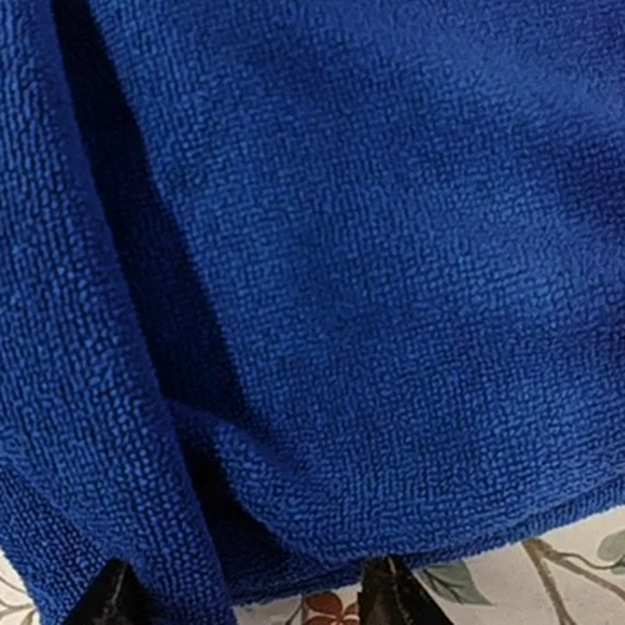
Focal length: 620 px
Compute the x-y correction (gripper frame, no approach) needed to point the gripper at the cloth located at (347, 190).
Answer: You'd move 0.014 metres to the right and 0.059 metres up.
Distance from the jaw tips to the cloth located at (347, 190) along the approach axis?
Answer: About 0.024 metres, forward only.
